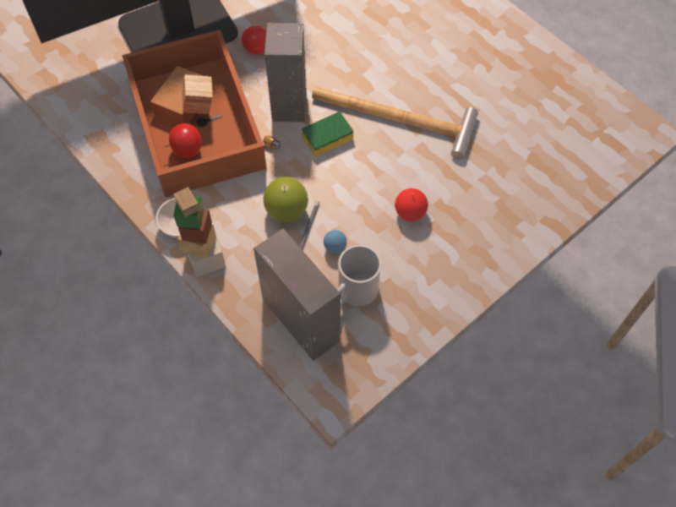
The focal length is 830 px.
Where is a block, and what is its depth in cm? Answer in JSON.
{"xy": [197, 94], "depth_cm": 157.3}
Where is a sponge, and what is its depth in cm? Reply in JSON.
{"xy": [327, 133], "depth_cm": 160.6}
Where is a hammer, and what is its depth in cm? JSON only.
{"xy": [407, 117], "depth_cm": 163.2}
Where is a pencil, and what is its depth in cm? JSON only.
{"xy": [309, 224], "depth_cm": 153.5}
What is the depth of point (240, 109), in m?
1.66
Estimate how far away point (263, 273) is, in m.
1.35
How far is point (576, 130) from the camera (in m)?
1.65
